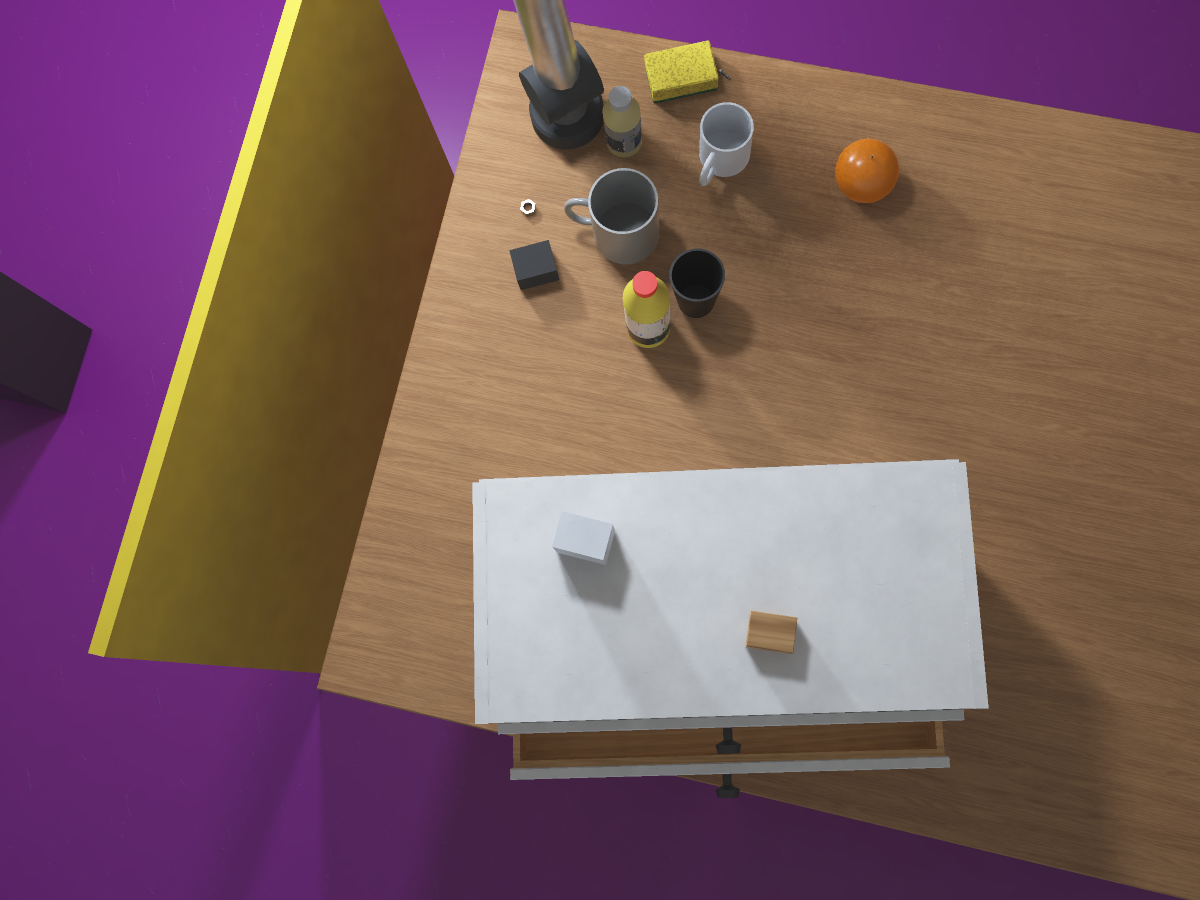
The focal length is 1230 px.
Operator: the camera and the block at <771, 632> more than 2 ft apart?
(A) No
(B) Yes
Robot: B
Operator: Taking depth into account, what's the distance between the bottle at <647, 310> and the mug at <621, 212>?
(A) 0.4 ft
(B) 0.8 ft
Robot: B
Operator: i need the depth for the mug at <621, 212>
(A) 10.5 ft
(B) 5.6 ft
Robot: B
